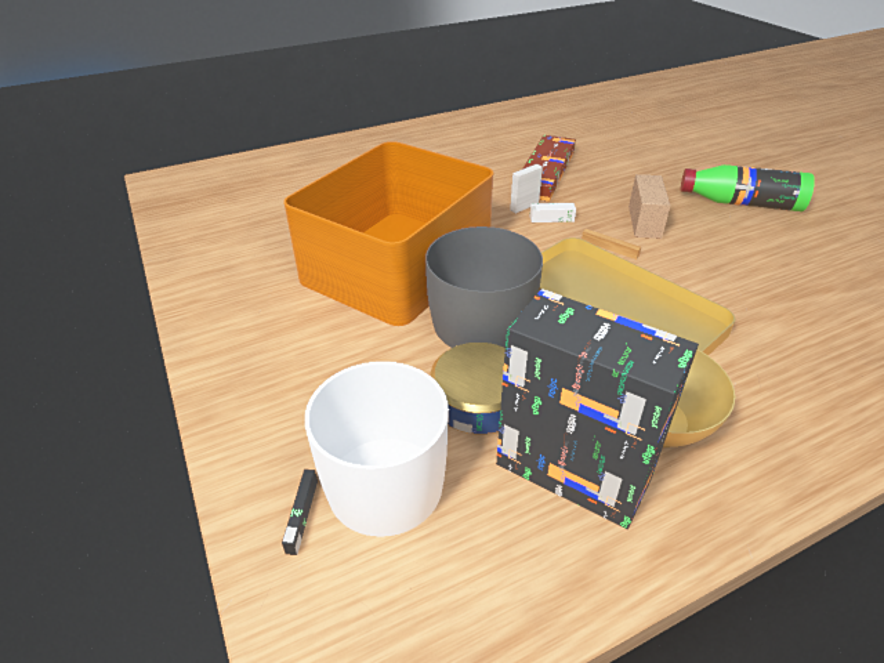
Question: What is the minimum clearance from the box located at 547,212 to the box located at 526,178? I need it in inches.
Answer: roughly 0.6 inches

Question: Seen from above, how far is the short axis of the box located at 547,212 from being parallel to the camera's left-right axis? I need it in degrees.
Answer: roughly 88°

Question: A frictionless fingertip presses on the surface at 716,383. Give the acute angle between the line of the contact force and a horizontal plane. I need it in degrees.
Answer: roughly 18°

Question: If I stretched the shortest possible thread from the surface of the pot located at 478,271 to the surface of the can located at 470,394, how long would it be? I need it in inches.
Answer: roughly 0.5 inches

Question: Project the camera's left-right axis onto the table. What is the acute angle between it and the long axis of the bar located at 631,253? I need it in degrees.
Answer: roughly 36°

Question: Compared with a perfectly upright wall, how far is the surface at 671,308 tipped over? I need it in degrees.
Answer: roughly 90°

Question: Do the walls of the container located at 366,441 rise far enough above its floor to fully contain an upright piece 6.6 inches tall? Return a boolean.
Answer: false

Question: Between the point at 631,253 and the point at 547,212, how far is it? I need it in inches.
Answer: roughly 4.7 inches

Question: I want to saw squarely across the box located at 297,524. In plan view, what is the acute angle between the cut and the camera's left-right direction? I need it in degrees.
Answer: roughly 5°

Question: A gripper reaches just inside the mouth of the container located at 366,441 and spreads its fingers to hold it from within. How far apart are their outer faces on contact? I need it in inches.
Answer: roughly 3.7 inches

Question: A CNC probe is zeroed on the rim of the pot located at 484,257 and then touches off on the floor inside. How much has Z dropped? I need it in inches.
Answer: roughly 2.9 inches

